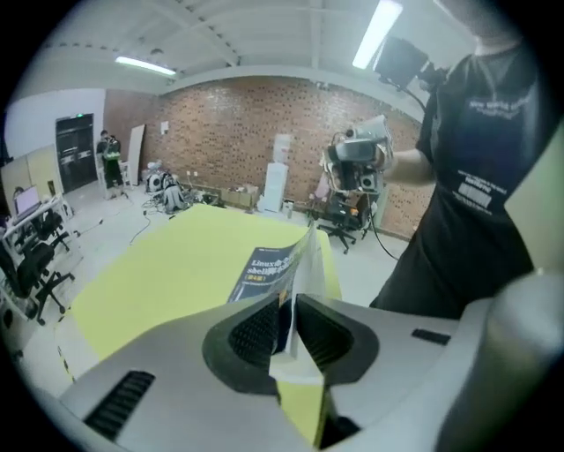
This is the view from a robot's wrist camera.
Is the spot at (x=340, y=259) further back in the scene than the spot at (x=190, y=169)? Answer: No.
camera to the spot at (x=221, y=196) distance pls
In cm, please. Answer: 232 cm.
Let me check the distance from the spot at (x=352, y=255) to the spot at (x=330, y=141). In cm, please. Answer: 194 cm.
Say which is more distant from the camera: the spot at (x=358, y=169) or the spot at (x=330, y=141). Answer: The spot at (x=330, y=141).
